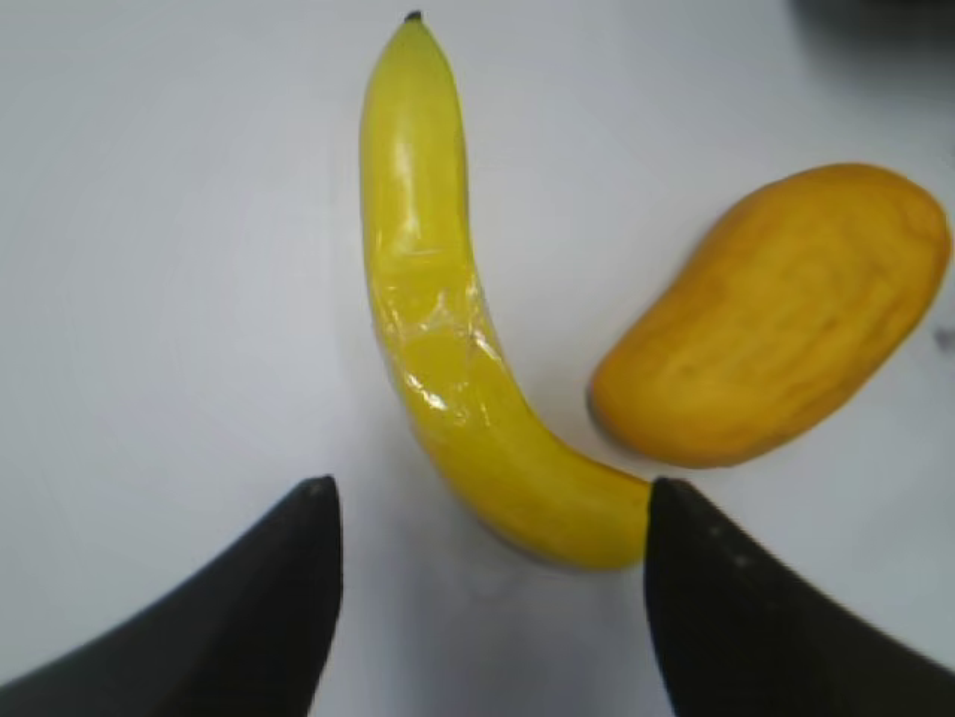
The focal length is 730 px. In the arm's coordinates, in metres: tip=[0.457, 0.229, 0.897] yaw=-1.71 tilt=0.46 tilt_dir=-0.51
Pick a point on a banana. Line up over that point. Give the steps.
Banana: pixel (466, 392)
Going straight down, the gripper lands at: (421, 453)
Gap right in the image ≈ 0.013 m
Gap up in the image ≈ 0.020 m
Image right, in the arm's axes = (cos(yaw), sin(yaw)) = (cos(-1.71), sin(-1.71)) = (-0.139, -0.990)
Image up, in the arm's axes = (-sin(yaw), cos(yaw)) = (0.990, -0.139)
Move = gap right × image right + gap up × image up = 0.013 × (-0.139, -0.990) + 0.020 × (0.990, -0.139) = (0.018, -0.016) m
Target = tip + move = (0.457, 0.229) + (0.018, -0.016) = (0.475, 0.213) m
Distance to move = √(0.018² + (-0.016)²) = 0.024 m
Lined up before moving (within 0.02 m)? 0.024 ≥ 0.02, so no
